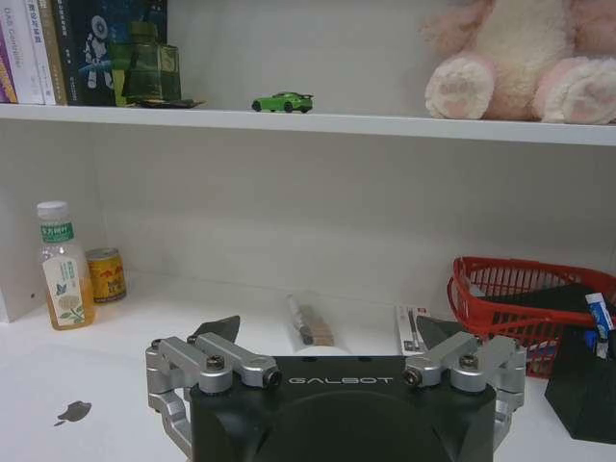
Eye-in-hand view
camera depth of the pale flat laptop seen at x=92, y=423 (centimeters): 42.2
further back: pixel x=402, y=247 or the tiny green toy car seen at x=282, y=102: pixel x=402, y=247
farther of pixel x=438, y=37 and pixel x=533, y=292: pixel x=533, y=292
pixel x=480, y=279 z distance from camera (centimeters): 65.9
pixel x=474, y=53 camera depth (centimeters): 45.0
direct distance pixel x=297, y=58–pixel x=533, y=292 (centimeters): 55.4
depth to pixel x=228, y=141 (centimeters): 69.4
